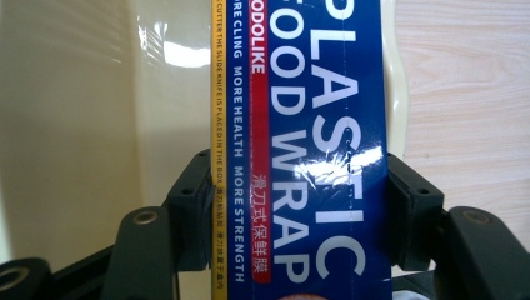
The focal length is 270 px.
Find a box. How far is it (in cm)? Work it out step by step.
Position in the image: (299, 134)
Endpoints: (213, 150), (385, 149)
Apparent size = √((385 − 213)² + (150 − 149)²) = 172 px
Real size ≈ 5.3 cm
Distance = focal length × real size / apparent size = 270 × 5.3 / 172 = 8.3 cm
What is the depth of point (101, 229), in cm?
16.4
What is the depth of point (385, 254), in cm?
8.2
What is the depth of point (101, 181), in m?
0.168
